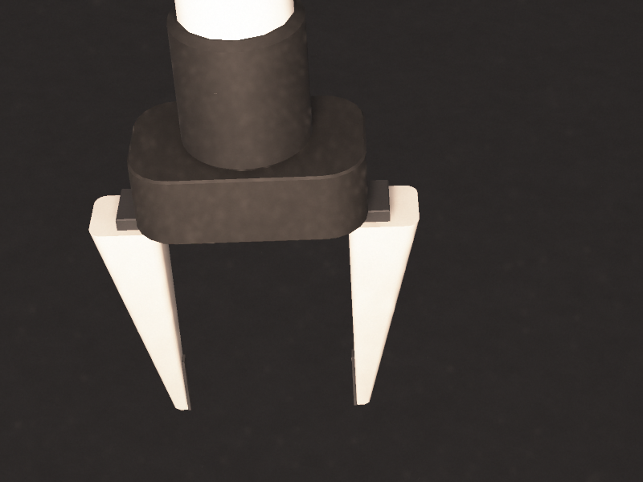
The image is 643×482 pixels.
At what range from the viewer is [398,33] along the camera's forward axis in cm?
392.0

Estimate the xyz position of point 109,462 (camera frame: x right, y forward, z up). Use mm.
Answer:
(-332, 2350, -347)

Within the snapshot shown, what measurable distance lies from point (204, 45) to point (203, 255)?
2366 millimetres

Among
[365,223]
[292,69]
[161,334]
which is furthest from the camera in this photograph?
[161,334]

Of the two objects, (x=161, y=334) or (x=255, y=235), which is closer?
(x=255, y=235)

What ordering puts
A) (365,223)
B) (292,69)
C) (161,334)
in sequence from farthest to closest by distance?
(161,334)
(365,223)
(292,69)

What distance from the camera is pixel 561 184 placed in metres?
3.16

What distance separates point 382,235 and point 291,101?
0.08m

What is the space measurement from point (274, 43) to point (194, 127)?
2.01 inches

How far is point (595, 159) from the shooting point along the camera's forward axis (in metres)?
3.27

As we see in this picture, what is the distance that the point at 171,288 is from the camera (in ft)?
2.17

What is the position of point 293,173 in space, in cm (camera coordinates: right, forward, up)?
(-1.1, 59.1, 2.7)

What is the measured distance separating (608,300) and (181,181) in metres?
2.25

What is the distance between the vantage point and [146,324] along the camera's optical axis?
66.5 cm

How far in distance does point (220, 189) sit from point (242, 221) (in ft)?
0.06

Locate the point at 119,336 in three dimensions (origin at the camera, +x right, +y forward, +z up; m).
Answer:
(-0.359, 2.664, -0.171)

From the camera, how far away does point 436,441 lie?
239.0 cm

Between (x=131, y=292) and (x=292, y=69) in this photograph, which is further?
(x=131, y=292)

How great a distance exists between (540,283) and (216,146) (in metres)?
2.27

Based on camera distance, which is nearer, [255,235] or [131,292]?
[255,235]

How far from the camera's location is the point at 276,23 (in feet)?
1.84

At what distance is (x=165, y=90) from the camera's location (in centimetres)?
361.0

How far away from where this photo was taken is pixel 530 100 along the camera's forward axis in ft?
11.61
